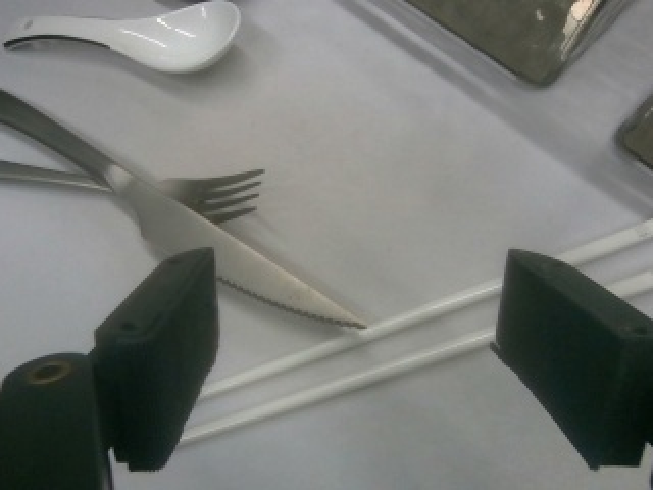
The spot at <58, 297> vs the spot at <13, 70>, which is nearer the lens? Answer in JSON.
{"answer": "spot at <58, 297>"}

The spot at <590, 390> vs the spot at <72, 350>, which is nearer the lens? Answer in JSON.
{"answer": "spot at <590, 390>"}

The spot at <413, 386> vs the spot at <215, 119>, which is nearer the lens? Answer in JSON.
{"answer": "spot at <413, 386>"}

Along the viewing direction, how far away is the spot at <505, 211> in mm? Answer in JSON.
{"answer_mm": 191}

